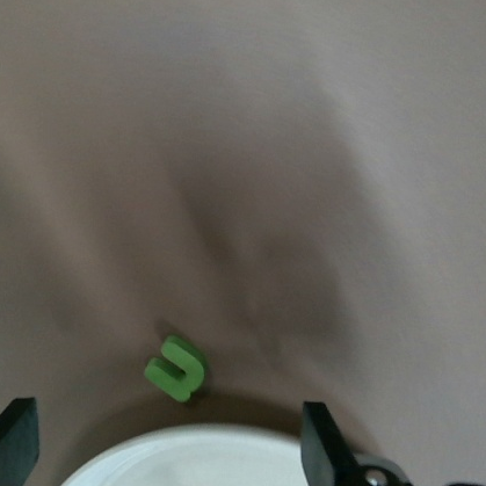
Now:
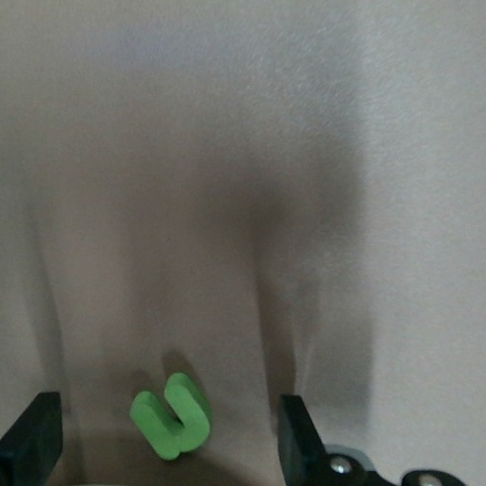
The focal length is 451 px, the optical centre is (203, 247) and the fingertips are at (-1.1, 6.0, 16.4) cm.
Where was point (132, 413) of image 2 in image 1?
[145, 374]
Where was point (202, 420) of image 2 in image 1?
[197, 364]
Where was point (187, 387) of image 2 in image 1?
[178, 344]
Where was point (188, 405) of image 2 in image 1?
[183, 356]
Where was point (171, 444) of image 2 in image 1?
[181, 389]
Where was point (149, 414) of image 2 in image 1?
[158, 372]
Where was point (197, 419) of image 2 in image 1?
[193, 364]
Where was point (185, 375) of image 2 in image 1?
[175, 336]
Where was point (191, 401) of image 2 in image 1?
[185, 353]
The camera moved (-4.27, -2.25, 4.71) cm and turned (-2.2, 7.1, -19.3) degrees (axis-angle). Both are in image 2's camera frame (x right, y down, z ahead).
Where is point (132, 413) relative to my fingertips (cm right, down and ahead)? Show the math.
Match in image 1: (145, 374)
Lens distortion: small
Corrected for the turn = (145, 374) rotated by (2.2, -7.1, 19.3) degrees = (52, 323)
Parallax in y = 323 − 413 = -90 px
Pixels from centre = 323 − 247 = 76 px
Depth = (focal length × move down − pixels from centre × move ahead) ÷ parallax = (451 × (-2.25) − 76 × 4.71) ÷ (-90) = (-1014.75 − 357.96) ÷ (-90) = -1372.71 ÷ (-90) = 15.3 cm
Right of the camera = (x − centre x) × depth ÷ focal length = (132 − 203) × 15.3 ÷ 451 = -2.4 cm
Down from the camera = (y − centre y) × depth ÷ focal length = (413 − 247) × 15.3 ÷ 451 = 5.6 cm
From the fingertips = (right, down, depth) − fingertips = (-2.4, 5.6, 15.3) − (-1.1, 6.0, 16.4) = (-1.3, -0.4, -1.1) cm
Between the fingers? yes
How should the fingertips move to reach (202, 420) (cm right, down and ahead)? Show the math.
Match in image 1: (197, 364)
Lens distortion: small
Corrected for the turn = (197, 364) rotated by (2.2, -7.1, 19.3) degrees = (106, 330)
Parallax in x = 106 − 202 = -96 px
Pixels from centre = 106 − 203 = -97 px
Depth = (focal length × move right − pixels from centre × move ahead) ÷ parallax = (451 × (-4.27) − (-97) × 4.71) ÷ (-96) = (-1925.77 − (-456.87)) ÷ (-96) = -1468.9 ÷ (-96) = 15.3 cm
Right of the camera = (x − centre x) × depth ÷ focal length = (202 − 203) × 15.3 ÷ 451 = 0.0 cm
Down from the camera = (y − centre y) × depth ÷ focal length = (420 − 247) × 15.3 ÷ 451 = 5.9 cm
From the fingertips = (right, down, depth) − fingertips = (0.0, 5.9, 15.3) − (-1.1, 6.0, 16.4) = (1.1, -0.1, -1.1) cm
Between the fingers? yes
